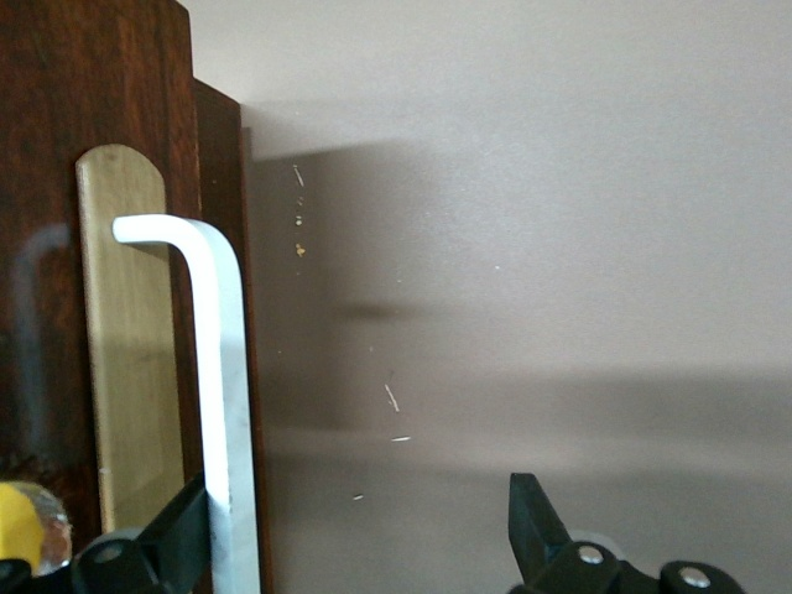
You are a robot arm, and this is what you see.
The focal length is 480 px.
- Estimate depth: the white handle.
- 13.1 cm
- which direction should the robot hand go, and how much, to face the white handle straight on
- Left by 4.2 cm and up by 7.8 cm
